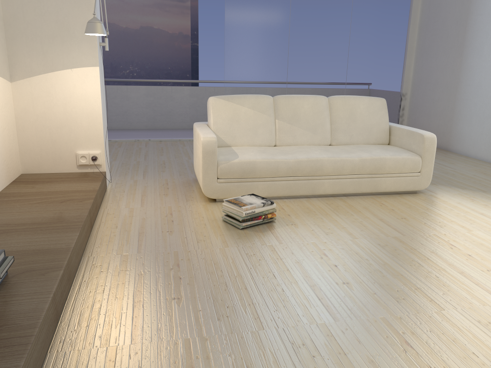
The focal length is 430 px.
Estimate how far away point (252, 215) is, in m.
3.151
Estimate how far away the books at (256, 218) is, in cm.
318.0
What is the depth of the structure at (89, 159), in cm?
381.4
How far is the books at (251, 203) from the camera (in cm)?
314.4
